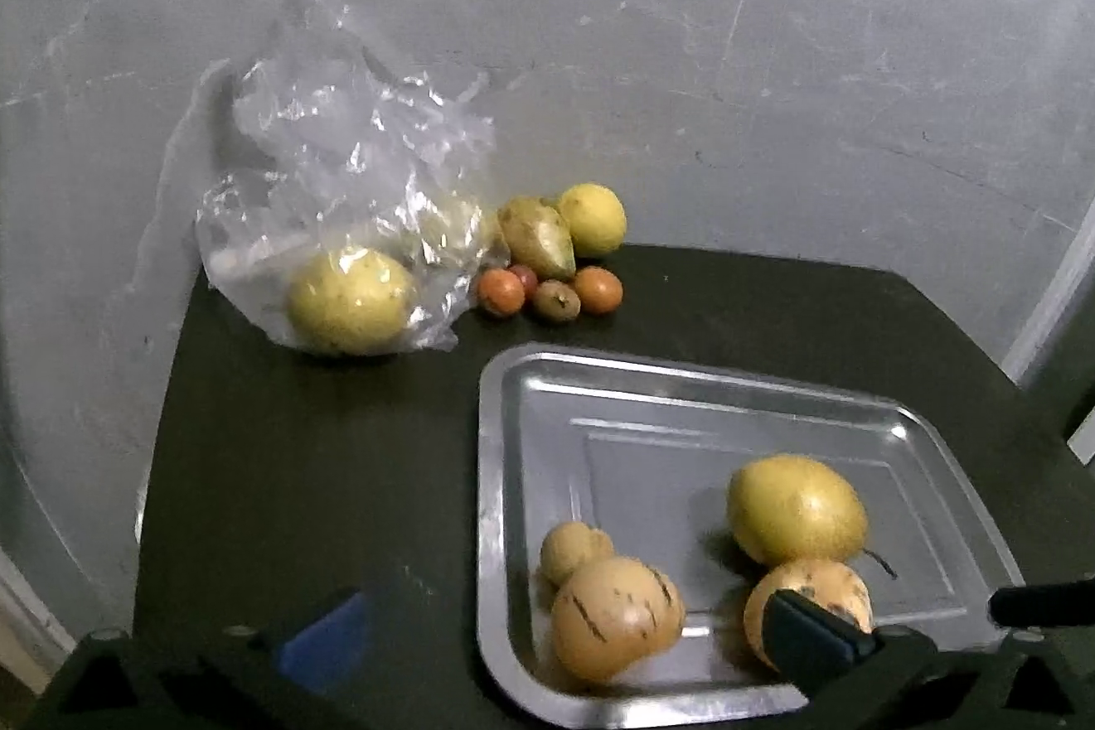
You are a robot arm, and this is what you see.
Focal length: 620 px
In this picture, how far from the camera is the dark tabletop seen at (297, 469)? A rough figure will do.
Around 26 cm.
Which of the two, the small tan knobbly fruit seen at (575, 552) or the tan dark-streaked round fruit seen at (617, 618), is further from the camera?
The small tan knobbly fruit.
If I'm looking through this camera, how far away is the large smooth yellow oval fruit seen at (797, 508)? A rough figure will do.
Around 24 cm.
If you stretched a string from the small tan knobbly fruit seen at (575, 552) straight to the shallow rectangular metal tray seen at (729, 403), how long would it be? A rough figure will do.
Around 17 cm.
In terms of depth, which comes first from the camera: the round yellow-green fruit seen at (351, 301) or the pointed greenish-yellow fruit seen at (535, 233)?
The round yellow-green fruit.
